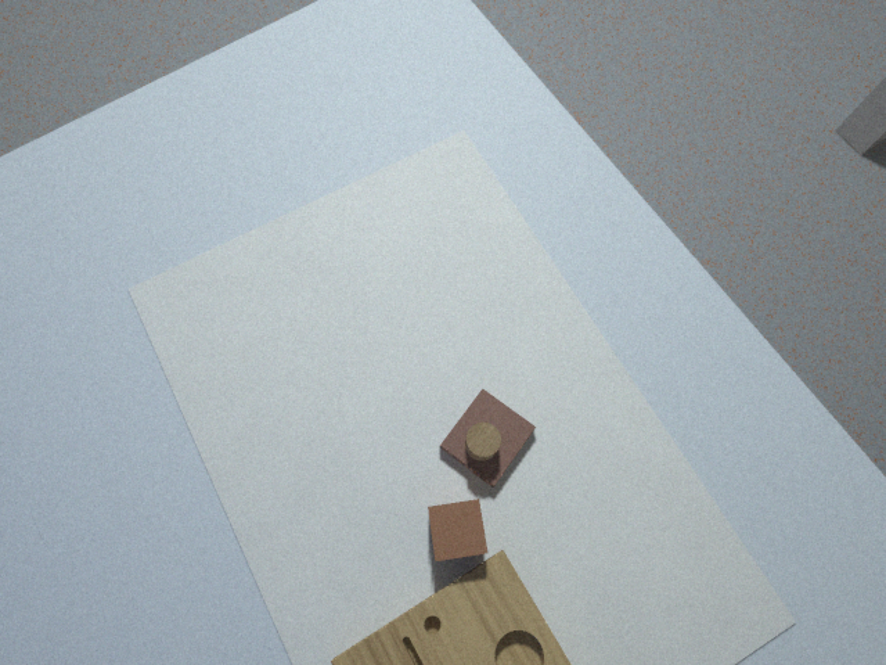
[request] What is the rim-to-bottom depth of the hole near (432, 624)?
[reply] about 0.01 meters
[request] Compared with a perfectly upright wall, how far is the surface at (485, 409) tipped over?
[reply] about 90 deg
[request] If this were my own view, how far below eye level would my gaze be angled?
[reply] about 71 deg
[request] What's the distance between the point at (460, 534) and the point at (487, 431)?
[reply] about 0.08 meters
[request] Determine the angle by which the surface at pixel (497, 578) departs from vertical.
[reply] about 90 deg
